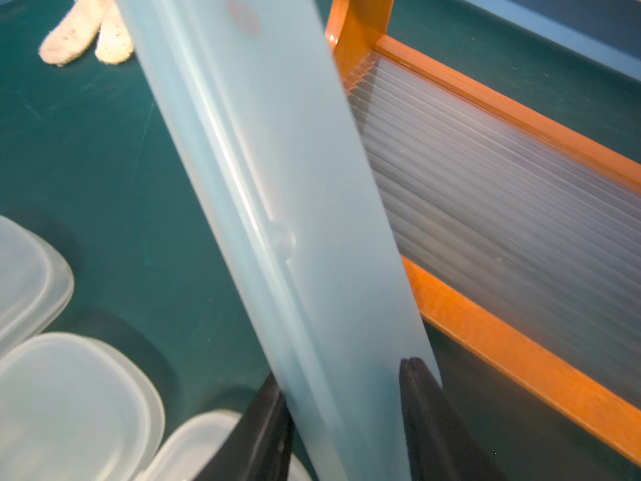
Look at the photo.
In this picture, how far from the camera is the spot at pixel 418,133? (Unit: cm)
20.8
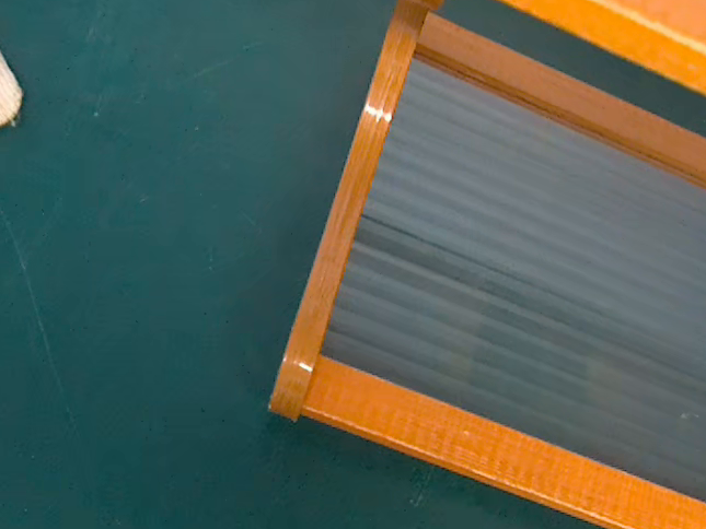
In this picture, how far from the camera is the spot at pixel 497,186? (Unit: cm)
32.4
